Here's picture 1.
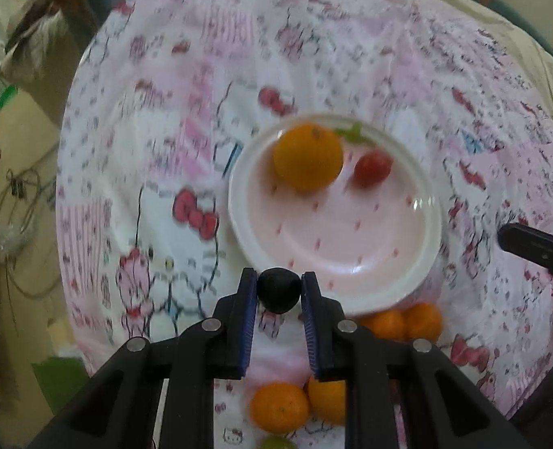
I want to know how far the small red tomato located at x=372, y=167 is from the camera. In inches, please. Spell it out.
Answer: nine inches
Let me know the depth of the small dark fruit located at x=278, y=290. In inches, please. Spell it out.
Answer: five inches
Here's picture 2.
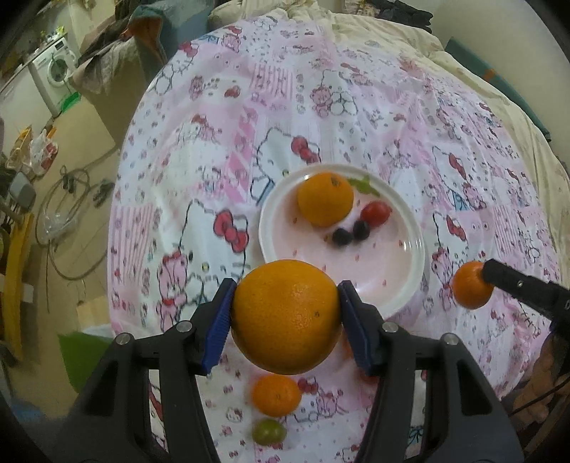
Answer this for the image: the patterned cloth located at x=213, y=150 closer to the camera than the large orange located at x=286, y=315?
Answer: no
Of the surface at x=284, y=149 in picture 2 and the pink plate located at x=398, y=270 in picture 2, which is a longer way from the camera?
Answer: the surface at x=284, y=149 in picture 2
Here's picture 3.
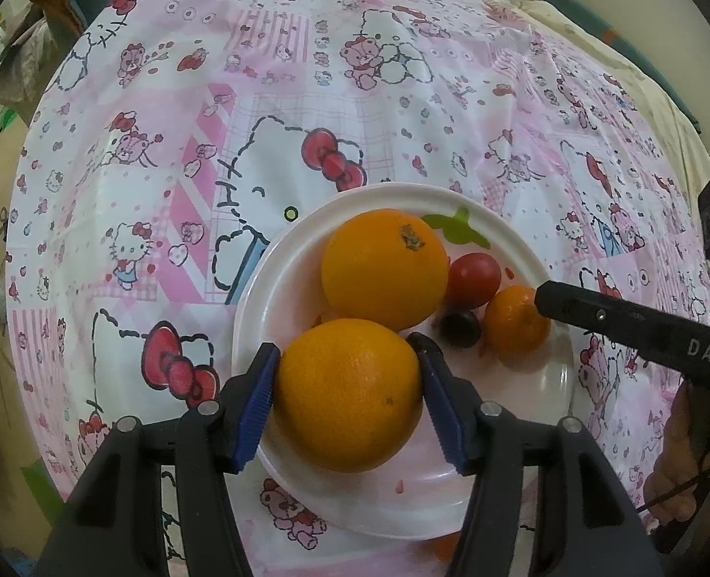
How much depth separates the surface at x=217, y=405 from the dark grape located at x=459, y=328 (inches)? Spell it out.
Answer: three inches
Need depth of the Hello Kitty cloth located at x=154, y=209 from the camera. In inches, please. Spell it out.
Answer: five inches
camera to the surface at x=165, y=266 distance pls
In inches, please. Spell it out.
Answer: five inches
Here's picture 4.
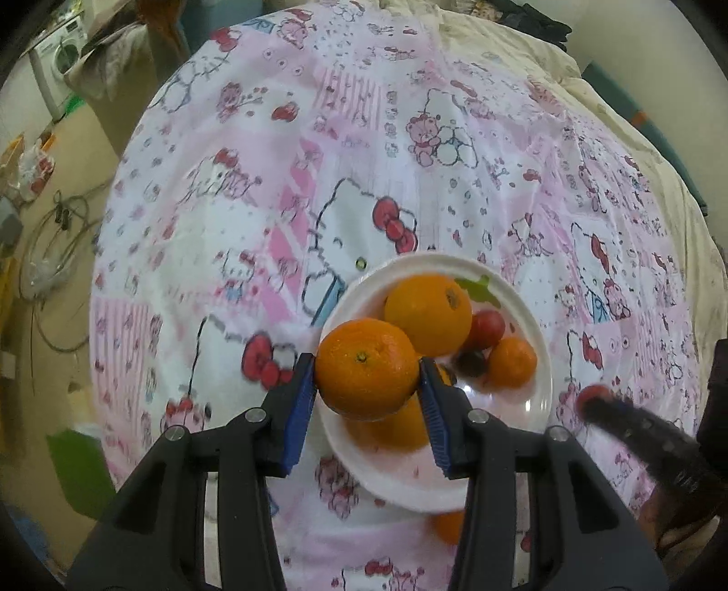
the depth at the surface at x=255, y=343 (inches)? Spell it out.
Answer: seven inches
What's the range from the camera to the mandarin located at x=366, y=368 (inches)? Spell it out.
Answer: four inches
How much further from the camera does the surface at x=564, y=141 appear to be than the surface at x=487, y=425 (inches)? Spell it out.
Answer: eleven inches
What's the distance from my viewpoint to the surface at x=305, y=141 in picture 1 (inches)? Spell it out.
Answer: eight inches
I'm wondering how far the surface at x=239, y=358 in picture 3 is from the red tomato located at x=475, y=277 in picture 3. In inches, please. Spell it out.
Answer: five inches
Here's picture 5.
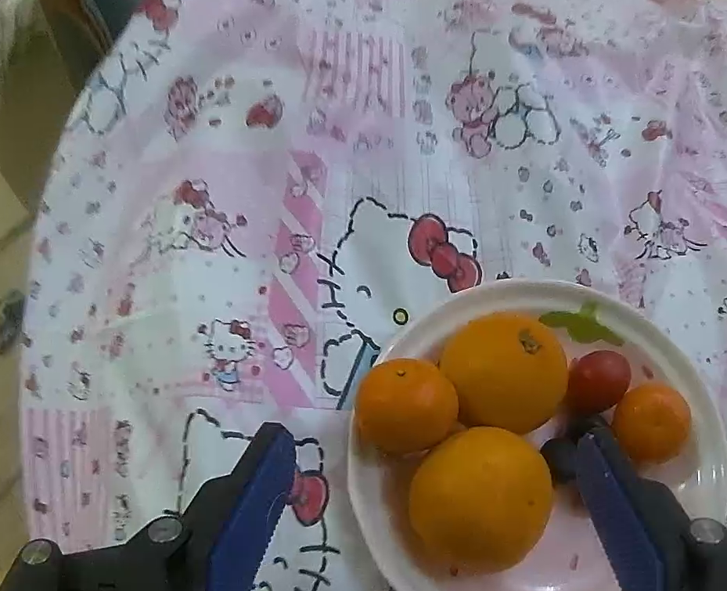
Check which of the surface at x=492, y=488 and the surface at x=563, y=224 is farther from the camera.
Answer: the surface at x=563, y=224
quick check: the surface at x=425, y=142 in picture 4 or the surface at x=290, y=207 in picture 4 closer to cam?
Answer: the surface at x=290, y=207 in picture 4
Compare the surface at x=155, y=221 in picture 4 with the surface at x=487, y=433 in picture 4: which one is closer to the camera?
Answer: the surface at x=487, y=433 in picture 4
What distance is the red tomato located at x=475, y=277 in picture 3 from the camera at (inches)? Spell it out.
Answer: six inches
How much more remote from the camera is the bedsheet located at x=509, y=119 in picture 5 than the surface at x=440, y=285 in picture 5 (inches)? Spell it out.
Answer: two inches
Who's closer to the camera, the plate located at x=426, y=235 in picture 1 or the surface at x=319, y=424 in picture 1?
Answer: the surface at x=319, y=424 in picture 1
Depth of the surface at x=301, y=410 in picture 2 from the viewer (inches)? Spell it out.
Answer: six inches
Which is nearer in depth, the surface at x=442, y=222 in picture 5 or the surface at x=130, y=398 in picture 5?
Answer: the surface at x=130, y=398 in picture 5
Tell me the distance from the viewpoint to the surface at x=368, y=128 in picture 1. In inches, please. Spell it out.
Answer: ten inches
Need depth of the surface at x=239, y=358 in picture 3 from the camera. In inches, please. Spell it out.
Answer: five inches
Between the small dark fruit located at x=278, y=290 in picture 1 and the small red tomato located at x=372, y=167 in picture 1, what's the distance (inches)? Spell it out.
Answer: seven inches
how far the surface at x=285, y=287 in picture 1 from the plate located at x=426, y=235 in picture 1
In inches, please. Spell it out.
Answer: seven inches
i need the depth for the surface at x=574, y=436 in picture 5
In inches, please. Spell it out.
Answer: nine inches
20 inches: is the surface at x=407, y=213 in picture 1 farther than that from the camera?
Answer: no
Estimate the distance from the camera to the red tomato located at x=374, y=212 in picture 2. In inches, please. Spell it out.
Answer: ten inches
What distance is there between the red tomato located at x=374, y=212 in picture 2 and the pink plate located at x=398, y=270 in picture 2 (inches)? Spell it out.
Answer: three inches
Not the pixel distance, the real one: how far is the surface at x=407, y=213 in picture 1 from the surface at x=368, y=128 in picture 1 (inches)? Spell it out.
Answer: four inches
